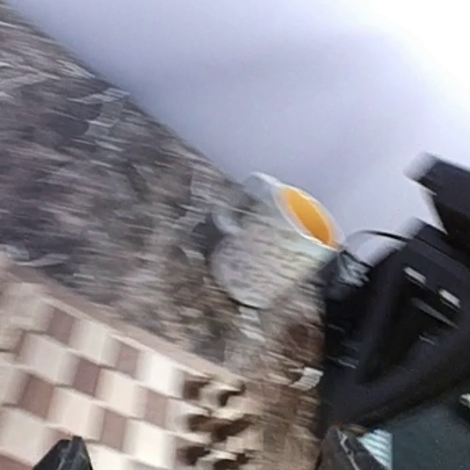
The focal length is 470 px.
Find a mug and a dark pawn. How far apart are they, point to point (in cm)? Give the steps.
Mug: pixel (280, 234), depth ≈ 46.2 cm
Dark pawn: pixel (189, 454), depth ≈ 30.9 cm
Difference in the image plane ≈ 17.8 cm
Depth difference = 46.2 - 30.9 = 15.3 cm
Straight-line distance = √(difference in the image plane² + depth difference²) = √(17.8² + 15.3²) = 23.5 cm
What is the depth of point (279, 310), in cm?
55.8
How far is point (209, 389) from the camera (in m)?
0.367
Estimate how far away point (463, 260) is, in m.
0.164
